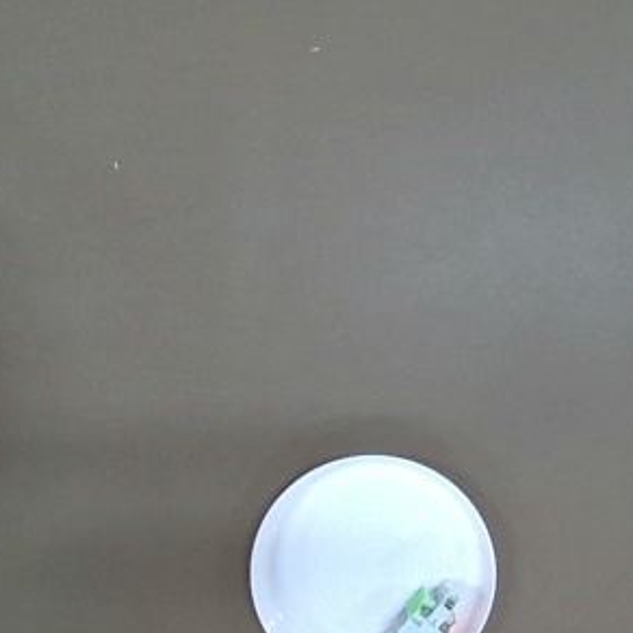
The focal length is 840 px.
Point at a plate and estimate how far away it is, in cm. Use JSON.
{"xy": [367, 530], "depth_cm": 63.8}
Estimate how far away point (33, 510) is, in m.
0.64
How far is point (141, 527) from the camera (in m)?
0.64
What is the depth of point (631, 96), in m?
0.60
